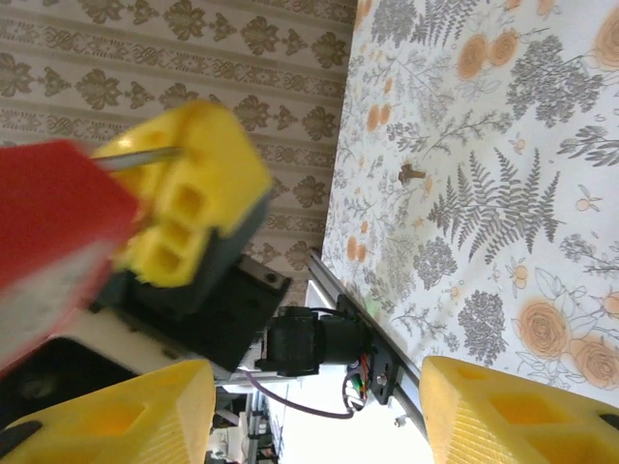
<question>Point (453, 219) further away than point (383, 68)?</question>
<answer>No.</answer>
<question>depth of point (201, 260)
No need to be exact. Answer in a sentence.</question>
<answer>Point (201, 260) sits about 13 centimeters away.</answer>
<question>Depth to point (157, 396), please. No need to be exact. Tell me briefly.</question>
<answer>Depth: 7 centimeters.</answer>
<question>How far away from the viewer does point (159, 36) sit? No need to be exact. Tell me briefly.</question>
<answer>Approximately 66 centimeters.</answer>
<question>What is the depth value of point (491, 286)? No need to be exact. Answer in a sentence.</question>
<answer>It's roughly 31 centimeters from the lens.</answer>
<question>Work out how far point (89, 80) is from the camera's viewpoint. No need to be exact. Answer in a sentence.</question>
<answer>Its depth is about 65 centimeters.</answer>
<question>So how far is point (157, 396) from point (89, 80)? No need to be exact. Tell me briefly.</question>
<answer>~74 centimeters</answer>
